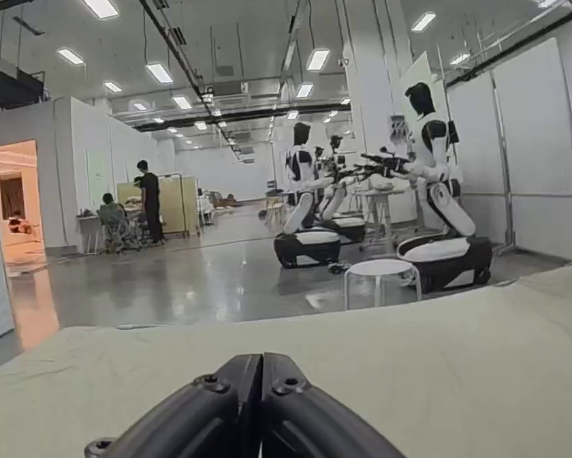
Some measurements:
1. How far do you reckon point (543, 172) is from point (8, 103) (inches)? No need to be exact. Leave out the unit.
332
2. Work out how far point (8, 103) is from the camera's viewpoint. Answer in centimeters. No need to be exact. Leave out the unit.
596
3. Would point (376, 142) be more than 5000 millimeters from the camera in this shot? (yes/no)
yes
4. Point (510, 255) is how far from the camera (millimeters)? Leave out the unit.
3421
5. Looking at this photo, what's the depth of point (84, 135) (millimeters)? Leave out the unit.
6929
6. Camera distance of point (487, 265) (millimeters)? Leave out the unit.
2654
